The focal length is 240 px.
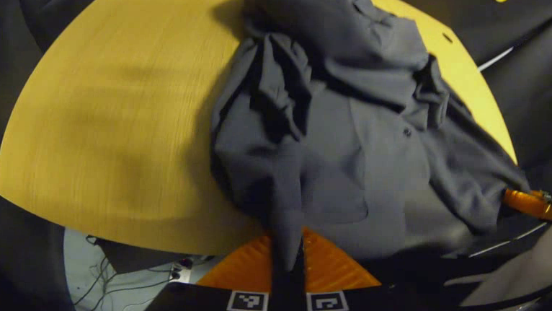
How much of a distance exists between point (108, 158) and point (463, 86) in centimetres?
71.9

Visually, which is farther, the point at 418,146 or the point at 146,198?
the point at 418,146

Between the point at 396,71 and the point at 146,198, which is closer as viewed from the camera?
the point at 146,198

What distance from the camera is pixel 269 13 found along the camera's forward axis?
224 millimetres

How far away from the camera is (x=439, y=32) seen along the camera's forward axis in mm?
524

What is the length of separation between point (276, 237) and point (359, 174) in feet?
0.39

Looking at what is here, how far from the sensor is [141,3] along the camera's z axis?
0.27m

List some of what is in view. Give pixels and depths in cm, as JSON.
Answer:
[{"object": "grey shirt", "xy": [347, 126], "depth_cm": 23.7}, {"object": "tabletop", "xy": [117, 119], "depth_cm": 20.8}]

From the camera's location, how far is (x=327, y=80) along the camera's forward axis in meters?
0.25

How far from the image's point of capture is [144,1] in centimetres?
27.0

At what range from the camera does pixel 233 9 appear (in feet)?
1.00

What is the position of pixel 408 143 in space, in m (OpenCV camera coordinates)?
(0.171, -0.013, 0.262)

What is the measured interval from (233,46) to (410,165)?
0.959 ft

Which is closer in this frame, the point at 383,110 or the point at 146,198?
the point at 146,198

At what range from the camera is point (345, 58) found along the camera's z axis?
0.23m

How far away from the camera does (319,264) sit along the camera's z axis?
102 mm

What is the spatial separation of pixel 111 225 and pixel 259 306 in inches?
7.38

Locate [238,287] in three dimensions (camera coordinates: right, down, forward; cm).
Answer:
(-1.7, 6.4, 8.2)
